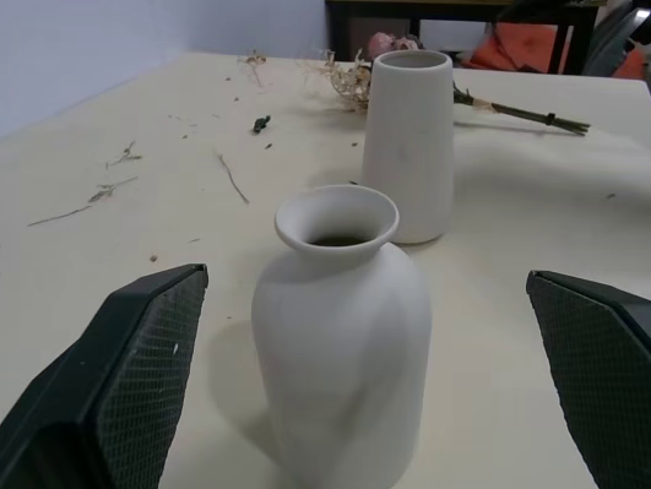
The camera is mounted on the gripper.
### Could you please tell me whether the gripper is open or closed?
The gripper is open, with its two jaws spread wide apart.

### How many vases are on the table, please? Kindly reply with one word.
Two

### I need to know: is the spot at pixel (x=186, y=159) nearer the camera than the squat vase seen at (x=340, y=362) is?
nope

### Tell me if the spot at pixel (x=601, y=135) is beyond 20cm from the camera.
yep

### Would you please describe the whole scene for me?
Two plain white vases stand on a pale tabletop, one closer to the camera and one behind it. A bunch of dried flowers lies near the farther vase, and small bits of dried plant are scattered over the table. Dark gripper jaws show at the left and right edges of the view.

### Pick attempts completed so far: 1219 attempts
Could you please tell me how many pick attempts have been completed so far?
1219 attempts

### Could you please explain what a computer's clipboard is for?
It temporarily holds copied or cut content so that you can paste it somewhere else.

